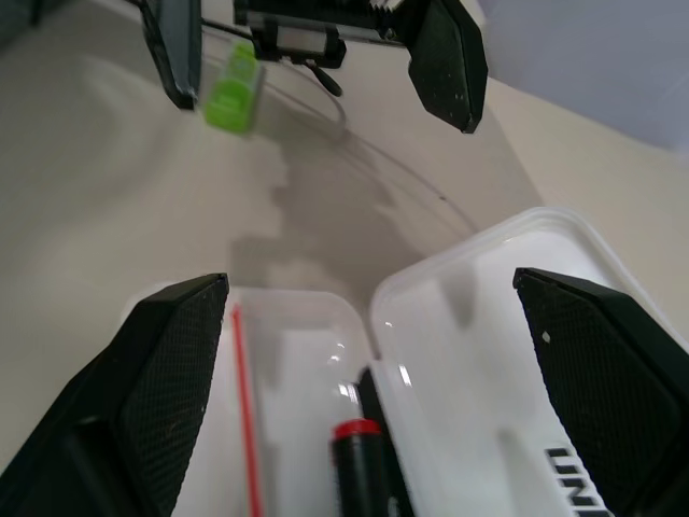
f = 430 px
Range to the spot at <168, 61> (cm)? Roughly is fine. Depth: 10 cm.
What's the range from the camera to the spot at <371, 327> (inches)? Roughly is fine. Maybe 8 in.
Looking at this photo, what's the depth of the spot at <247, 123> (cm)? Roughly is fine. 27 cm or so.
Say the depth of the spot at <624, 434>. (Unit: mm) Around 65 mm.
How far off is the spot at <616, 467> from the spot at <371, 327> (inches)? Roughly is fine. Roughly 5 in.
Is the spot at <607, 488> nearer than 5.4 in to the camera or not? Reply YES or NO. YES
